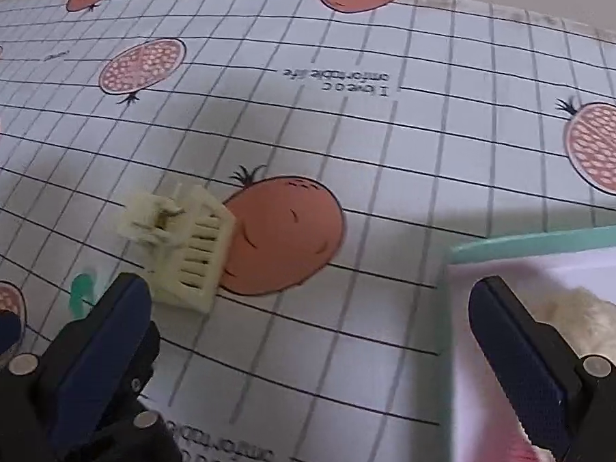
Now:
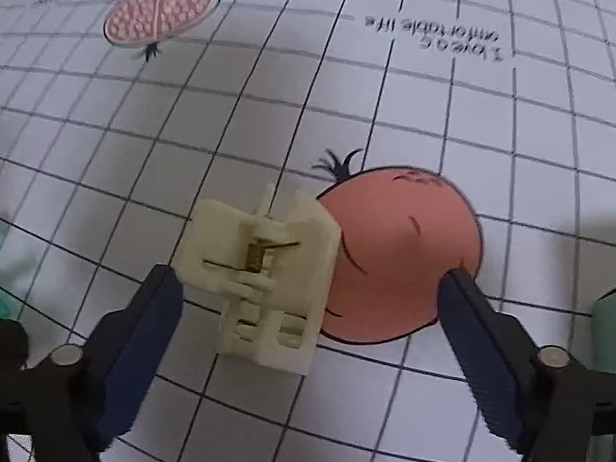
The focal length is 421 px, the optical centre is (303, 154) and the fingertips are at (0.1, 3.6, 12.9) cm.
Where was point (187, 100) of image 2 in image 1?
[152, 133]
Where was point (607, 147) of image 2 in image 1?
[472, 158]
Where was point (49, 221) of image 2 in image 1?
[52, 216]
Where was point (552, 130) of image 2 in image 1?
[420, 146]
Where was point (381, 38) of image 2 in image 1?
[293, 85]
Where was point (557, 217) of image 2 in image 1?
[413, 212]
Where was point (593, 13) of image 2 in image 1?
[486, 48]
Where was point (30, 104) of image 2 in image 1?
[42, 136]
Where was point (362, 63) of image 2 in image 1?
[276, 104]
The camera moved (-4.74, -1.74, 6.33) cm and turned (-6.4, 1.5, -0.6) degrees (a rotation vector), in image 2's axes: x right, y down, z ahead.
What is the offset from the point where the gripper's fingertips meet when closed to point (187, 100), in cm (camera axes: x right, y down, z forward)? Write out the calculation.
Same point in image 1: (152, 133)
Lens distortion: too large to triangulate
Depth by eye ≈ 17.2 cm
Right of the camera ≈ -4.9 cm
Down from the camera ≈ -2.3 cm
From the fingertips = (right, down, depth) − fingertips = (-4.9, -2.3, 17.2) − (0.1, 3.6, 12.9) = (-5.0, -5.9, 4.3) cm
Between the fingers? no
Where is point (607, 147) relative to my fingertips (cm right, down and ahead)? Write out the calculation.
Same point in image 1: (472, 158)
Lens distortion: too large to triangulate
Depth by eye ≈ 14.8 cm
Right of the camera ≈ 13.2 cm
Down from the camera ≈ -0.3 cm
From the fingertips = (right, down, depth) − fingertips = (13.2, -0.3, 14.8) − (0.1, 3.6, 12.9) = (13.1, -3.9, 1.9) cm
Between the fingers? no
